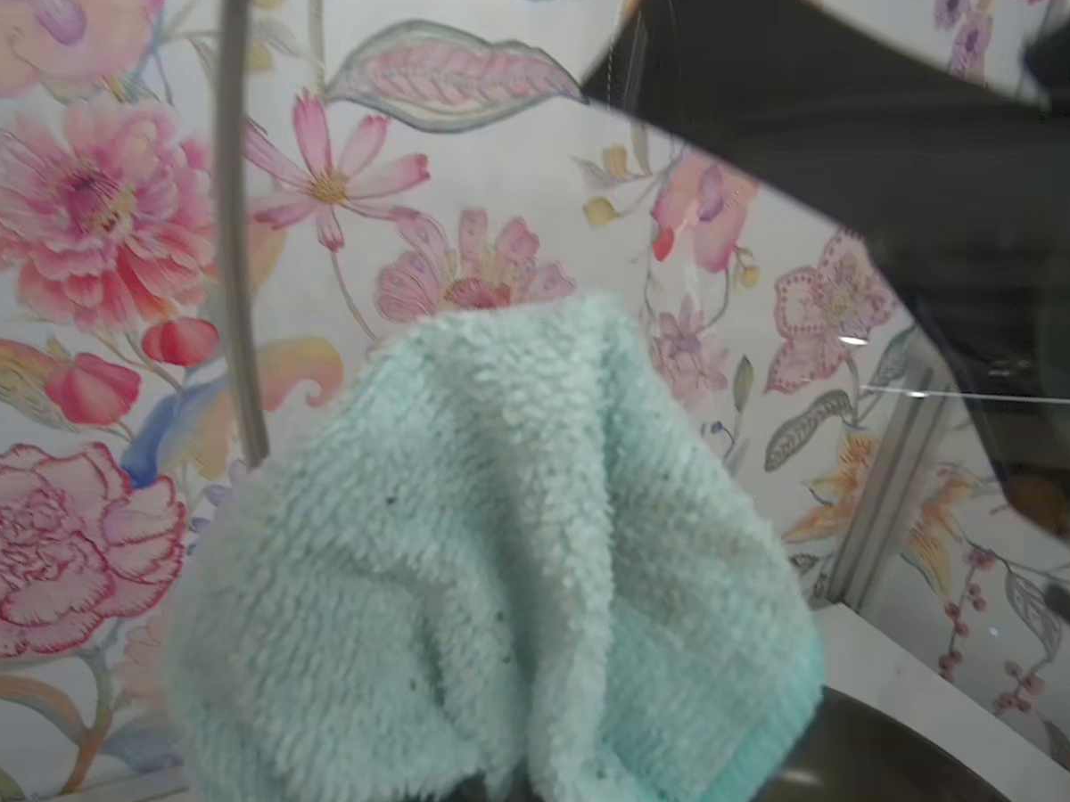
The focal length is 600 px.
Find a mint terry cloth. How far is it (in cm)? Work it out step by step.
Pixel: (495, 583)
Edges: (165, 675), (819, 647)
Size in the image = √((819 − 165)² + (675 − 647)²) = 655 px
Real size ≈ 9.7 cm
Distance from the camera = focal length × real size / size in the image = 600 × 9.7 / 655 = 8.9 cm
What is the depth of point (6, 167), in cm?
28.2
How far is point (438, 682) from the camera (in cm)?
8.7
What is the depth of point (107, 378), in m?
0.334
